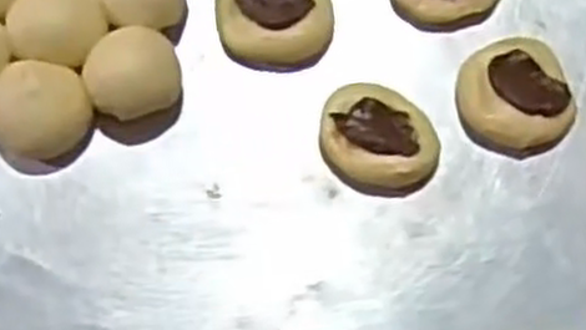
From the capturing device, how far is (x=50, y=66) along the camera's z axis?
438 mm

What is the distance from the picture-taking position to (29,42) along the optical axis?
443mm

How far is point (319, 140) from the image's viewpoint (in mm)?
455

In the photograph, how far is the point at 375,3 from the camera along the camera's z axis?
476mm

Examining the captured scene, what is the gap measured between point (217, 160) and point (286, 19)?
7.4 centimetres

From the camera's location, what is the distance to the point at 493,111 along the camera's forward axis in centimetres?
44.9

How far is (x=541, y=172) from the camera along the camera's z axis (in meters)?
0.46

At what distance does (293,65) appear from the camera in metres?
0.46

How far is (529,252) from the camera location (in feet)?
1.48

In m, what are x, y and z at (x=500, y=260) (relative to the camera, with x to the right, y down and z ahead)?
(0.095, 0.044, 0.449)

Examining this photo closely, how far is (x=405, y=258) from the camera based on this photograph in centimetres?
44.7

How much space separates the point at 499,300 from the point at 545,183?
0.06 metres

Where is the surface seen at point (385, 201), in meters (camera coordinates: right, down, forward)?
(0.043, 0.017, 0.452)

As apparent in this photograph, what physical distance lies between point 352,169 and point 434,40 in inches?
3.24

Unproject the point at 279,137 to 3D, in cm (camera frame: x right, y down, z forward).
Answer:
(-0.6, -1.3, 45.8)

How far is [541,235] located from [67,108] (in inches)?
8.81

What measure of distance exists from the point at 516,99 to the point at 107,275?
203 millimetres

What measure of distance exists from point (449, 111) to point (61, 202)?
18.4cm
